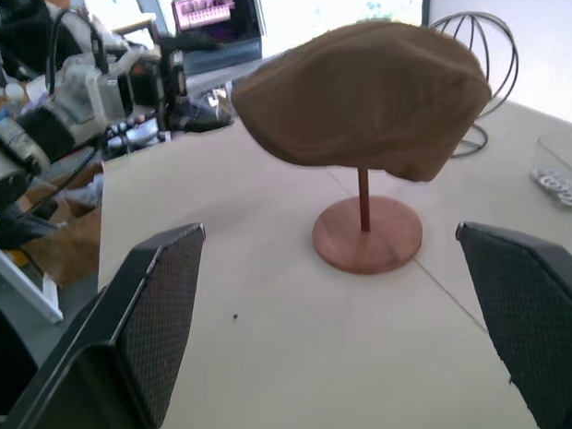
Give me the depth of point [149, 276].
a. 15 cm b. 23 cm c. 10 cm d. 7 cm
d.
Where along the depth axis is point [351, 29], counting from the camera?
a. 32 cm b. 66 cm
a.
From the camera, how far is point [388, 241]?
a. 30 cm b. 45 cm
b.
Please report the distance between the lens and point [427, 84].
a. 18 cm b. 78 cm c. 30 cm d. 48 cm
c.
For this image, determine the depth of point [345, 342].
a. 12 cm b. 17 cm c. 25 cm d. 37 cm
d.
